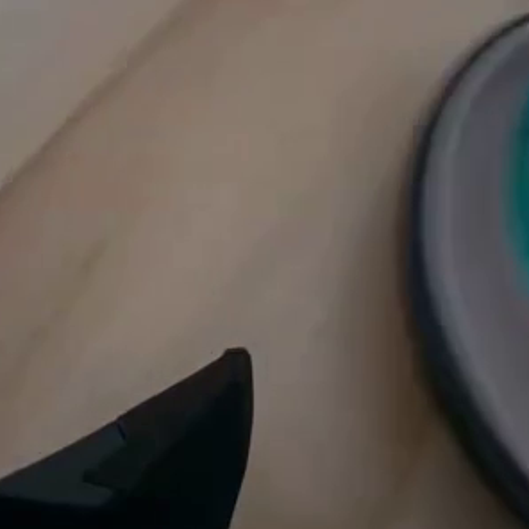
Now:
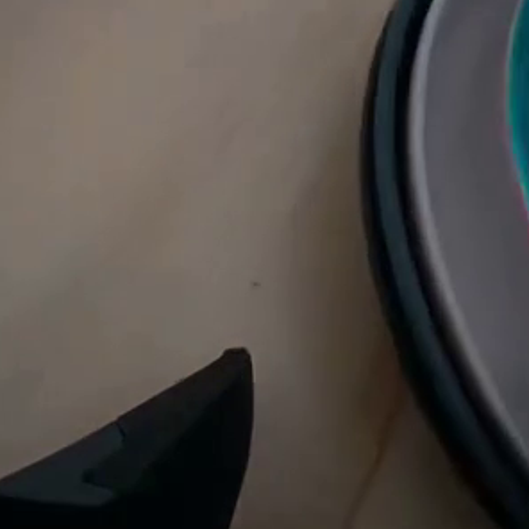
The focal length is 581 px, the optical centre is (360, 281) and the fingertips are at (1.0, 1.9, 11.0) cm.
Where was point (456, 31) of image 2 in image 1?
[473, 129]
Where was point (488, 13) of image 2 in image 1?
[496, 113]
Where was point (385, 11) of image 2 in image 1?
[411, 124]
